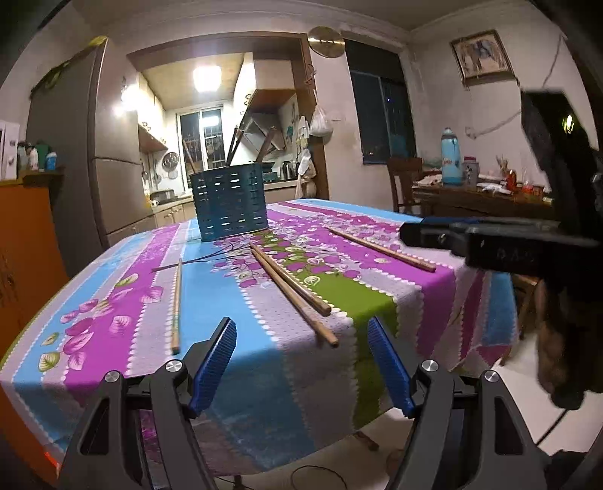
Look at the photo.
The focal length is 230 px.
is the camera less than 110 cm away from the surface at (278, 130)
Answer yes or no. No.
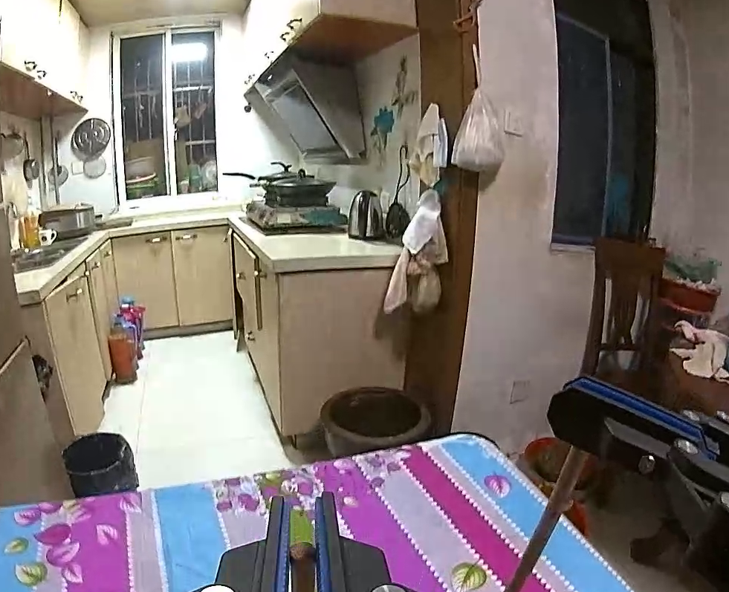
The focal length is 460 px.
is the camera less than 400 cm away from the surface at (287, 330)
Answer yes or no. Yes.
